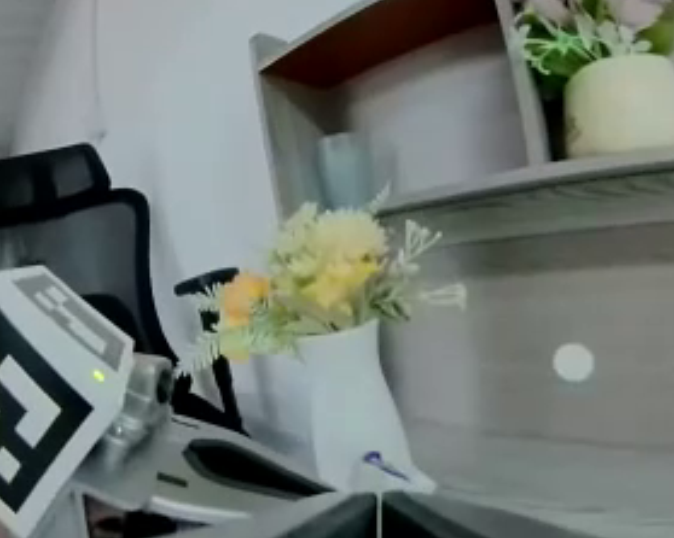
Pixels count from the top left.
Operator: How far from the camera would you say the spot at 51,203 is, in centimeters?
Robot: 85 cm
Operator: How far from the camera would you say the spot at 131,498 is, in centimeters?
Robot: 10 cm
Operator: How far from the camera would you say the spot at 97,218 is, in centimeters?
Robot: 90 cm
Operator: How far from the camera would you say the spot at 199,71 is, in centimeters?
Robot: 75 cm
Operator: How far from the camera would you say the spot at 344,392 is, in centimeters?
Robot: 28 cm
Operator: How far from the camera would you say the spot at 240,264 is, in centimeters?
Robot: 76 cm
